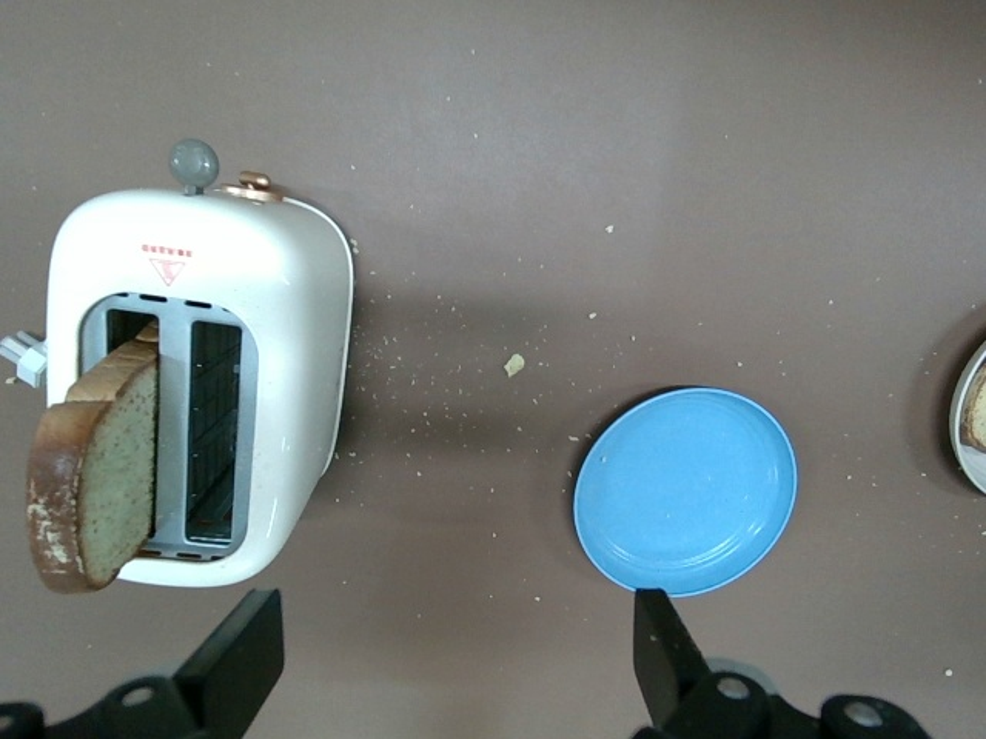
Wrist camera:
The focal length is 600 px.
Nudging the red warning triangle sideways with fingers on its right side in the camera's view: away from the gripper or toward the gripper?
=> Away from the gripper.
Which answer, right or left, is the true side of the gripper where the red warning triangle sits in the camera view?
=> Left.
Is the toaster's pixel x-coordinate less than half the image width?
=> Yes.
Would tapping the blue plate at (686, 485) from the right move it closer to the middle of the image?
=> Yes.
